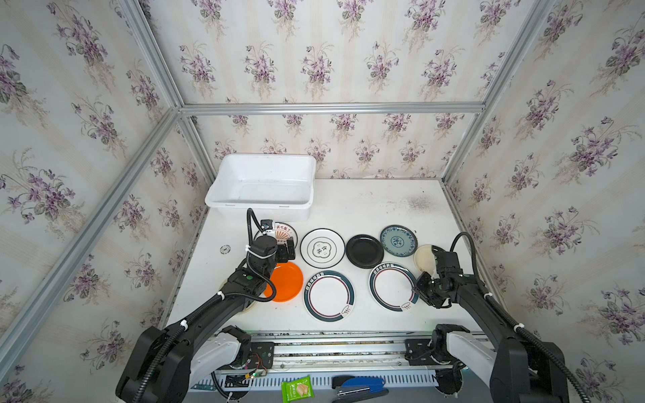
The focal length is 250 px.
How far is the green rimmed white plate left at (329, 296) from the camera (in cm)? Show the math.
Opposite edges: (310, 277), (348, 315)
Physical size ≈ 17.8 cm
Apparent size = √((348 − 310)² + (315 − 277)²) = 54 px
Distance = focal length × physical size / apparent size = 250 × 17.8 / 54 = 82.4 cm
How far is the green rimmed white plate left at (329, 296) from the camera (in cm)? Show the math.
Opposite edges: (311, 315), (347, 278)
Physical size ≈ 17.6 cm
Apparent size = √((347 − 311)² + (315 − 278)²) = 52 px
Distance = focal length × physical size / apparent size = 250 × 17.6 / 52 = 84.6 cm
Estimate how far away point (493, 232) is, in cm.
97.6
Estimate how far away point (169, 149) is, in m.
0.910
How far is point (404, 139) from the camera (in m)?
1.137
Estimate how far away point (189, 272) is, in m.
0.922
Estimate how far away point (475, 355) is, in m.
0.540
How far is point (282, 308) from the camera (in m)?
0.835
